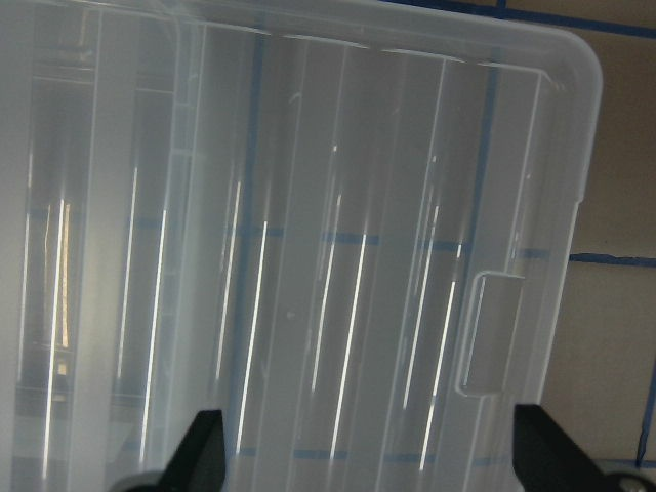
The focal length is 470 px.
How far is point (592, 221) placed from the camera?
510 mm

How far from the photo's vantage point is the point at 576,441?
542 millimetres

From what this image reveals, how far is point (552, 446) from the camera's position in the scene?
0.396 feet

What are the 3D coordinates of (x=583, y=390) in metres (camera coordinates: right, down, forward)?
(0.282, 0.167, 0.534)

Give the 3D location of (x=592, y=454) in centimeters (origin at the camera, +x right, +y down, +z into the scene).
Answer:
(30.0, 24.6, 54.6)

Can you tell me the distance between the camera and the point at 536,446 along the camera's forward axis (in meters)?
0.13

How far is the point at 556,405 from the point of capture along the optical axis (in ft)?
1.75

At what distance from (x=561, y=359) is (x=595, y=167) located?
0.21 m

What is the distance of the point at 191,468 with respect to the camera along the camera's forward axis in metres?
0.11

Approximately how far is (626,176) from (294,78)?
36.7 cm

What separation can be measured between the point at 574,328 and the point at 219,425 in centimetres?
48.8

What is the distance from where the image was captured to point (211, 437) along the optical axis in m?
0.13

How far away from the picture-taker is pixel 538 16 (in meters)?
0.48

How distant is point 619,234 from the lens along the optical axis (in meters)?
0.52

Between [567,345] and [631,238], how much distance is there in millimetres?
137

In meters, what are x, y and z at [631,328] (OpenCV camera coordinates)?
(0.334, 0.096, 0.530)
